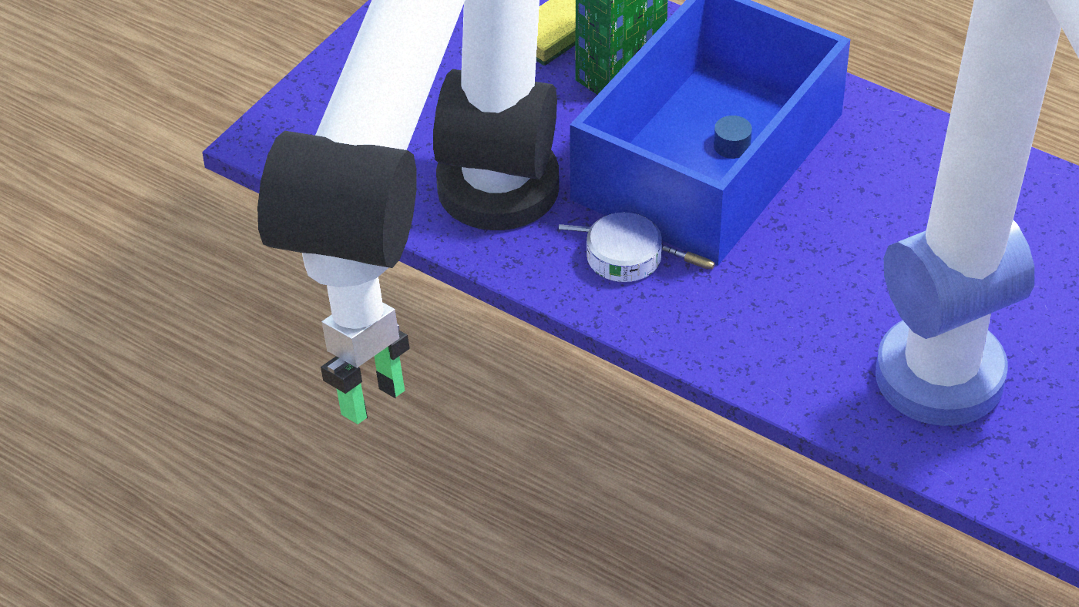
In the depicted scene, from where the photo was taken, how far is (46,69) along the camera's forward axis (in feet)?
12.64

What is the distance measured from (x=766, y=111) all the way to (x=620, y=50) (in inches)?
7.63

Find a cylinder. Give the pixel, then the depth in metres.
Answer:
[732, 136], 2.649 metres

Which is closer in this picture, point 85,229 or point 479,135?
point 479,135

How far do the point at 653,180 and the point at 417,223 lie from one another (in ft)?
0.94

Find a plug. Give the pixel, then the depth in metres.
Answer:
(691,258), 2.545 metres

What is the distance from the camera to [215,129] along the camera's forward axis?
3.74 meters

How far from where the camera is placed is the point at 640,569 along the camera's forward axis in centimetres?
311.9

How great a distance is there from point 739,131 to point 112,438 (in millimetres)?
1148

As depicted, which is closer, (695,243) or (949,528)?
(695,243)

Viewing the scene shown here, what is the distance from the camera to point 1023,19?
1.98 metres

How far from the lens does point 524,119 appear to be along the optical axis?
2502mm

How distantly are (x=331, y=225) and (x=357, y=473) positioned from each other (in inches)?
50.02

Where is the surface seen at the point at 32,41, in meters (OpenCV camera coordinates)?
(-0.884, -0.456, 3.901)

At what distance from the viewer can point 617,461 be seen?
3250 mm

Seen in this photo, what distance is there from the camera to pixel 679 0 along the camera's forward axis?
395.1 centimetres

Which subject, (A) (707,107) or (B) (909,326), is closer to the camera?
(B) (909,326)

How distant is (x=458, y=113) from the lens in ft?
8.25

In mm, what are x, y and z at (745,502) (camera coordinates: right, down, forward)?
(294, 285, 3195)
